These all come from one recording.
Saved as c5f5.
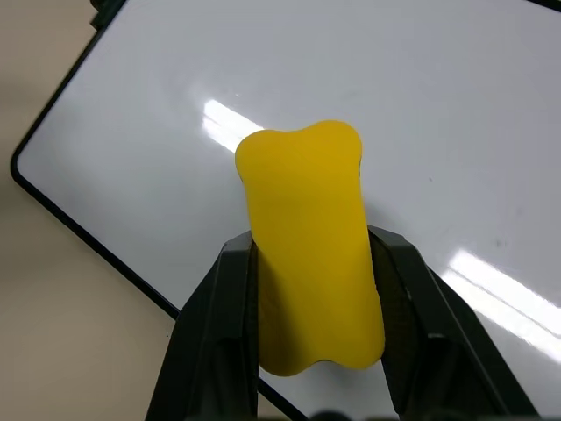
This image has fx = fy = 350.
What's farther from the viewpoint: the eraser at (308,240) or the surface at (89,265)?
surface at (89,265)
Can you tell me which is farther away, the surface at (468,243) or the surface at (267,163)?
surface at (468,243)
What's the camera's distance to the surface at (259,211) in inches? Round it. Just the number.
3
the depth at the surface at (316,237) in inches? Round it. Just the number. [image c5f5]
3
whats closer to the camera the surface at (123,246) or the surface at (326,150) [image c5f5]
surface at (326,150)
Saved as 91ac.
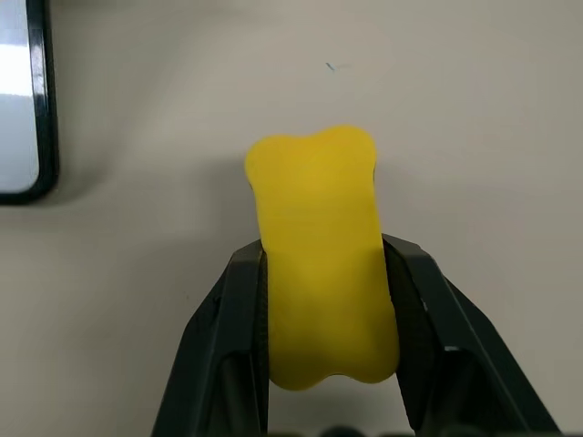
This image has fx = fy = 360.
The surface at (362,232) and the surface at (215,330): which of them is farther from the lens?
surface at (362,232)
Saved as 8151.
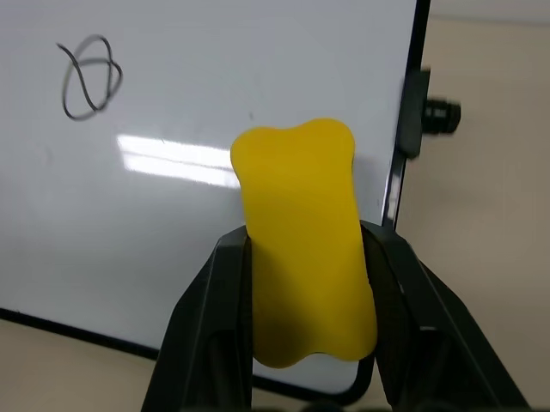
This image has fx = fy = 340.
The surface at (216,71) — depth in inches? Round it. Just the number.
6
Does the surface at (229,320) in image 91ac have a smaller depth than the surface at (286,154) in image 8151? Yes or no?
yes
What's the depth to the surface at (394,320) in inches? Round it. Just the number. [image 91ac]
3
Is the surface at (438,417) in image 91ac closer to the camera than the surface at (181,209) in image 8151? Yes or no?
yes
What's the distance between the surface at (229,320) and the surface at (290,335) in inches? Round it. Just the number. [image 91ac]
1
